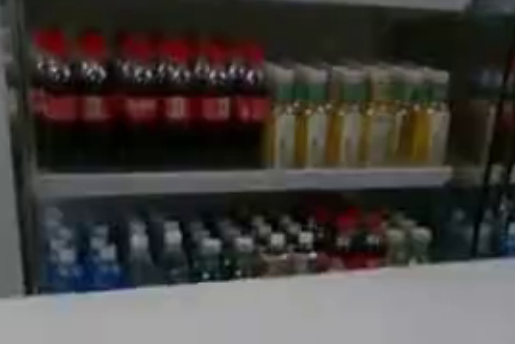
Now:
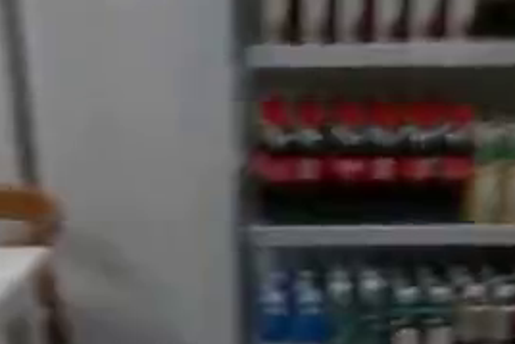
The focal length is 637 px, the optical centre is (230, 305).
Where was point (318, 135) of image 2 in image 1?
[102, 70]
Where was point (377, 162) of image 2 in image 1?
[169, 102]
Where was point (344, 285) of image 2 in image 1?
[142, 238]
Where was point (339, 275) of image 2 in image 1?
[135, 228]
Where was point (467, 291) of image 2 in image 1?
[270, 239]
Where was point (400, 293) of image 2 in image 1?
[204, 244]
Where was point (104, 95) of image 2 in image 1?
out of view
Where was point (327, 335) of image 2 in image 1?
hidden
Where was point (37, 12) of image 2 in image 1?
out of view
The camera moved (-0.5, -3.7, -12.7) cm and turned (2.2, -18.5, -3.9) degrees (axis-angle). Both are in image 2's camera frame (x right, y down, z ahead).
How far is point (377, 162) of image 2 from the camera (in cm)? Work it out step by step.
In image 1: (169, 102)
Lens distortion: small
With the camera's turn undone = (169, 102) rotated by (-2.2, 18.5, 3.9) degrees = (390, 127)
Shift in y = 127 − 162 = -35 px
Pixels from centre = 127 − 305 = -178 px
Depth = (focal length × move down − pixels from centre × move ahead) ÷ shift = (637 × (-3.7) − (-178) × (-12.7)) ÷ (-35) = (-2356.9 − 2260.6) ÷ (-35) = -4617.5 ÷ (-35) = 131.9 cm
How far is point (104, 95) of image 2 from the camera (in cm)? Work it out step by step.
In image 1: out of view, so can't triangulate
Depth by eye ≈ 181.0 cm
